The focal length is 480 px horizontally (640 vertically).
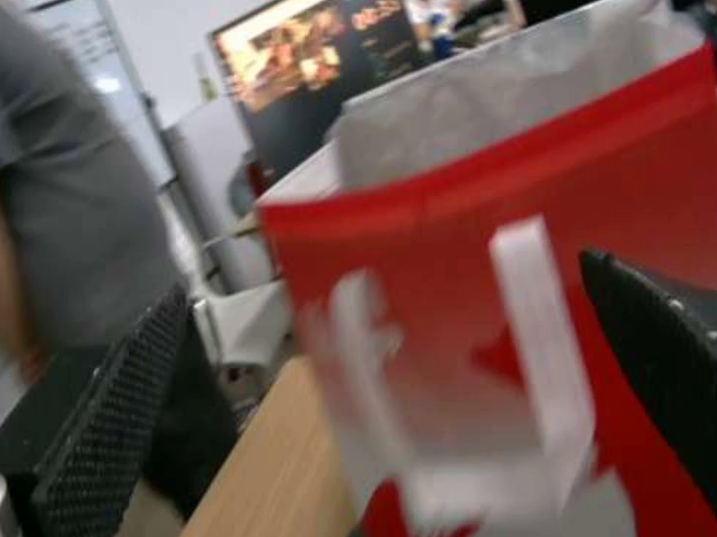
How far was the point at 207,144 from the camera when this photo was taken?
278.3cm

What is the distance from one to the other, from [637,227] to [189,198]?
2884 mm

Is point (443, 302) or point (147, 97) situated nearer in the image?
point (443, 302)

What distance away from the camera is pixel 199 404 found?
95.9cm

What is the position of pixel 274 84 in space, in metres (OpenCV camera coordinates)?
(-0.237, -0.392, 1.321)

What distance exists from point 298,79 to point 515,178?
3.930 ft

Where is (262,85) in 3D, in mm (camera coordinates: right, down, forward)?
(-270, -386, 1308)

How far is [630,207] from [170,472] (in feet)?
3.030

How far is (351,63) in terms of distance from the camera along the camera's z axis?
55.14 inches

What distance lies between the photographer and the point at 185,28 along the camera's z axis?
9.604 feet

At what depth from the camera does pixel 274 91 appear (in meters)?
1.322

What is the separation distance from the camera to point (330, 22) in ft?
4.499

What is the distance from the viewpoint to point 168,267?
98.3 centimetres

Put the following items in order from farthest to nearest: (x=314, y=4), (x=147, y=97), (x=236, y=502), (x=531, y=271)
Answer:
1. (x=147, y=97)
2. (x=314, y=4)
3. (x=236, y=502)
4. (x=531, y=271)

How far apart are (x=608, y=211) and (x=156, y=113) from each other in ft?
9.297

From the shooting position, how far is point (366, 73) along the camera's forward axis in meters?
1.421

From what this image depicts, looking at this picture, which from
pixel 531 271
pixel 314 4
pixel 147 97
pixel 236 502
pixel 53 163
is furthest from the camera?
pixel 147 97

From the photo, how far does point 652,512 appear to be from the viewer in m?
0.297

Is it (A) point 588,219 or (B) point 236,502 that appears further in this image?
(B) point 236,502

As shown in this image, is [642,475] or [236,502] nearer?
[642,475]

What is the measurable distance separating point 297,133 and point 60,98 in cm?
64.4

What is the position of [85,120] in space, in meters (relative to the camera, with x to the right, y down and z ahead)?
(-0.511, -0.208, 0.857)

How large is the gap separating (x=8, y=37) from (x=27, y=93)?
0.074 metres
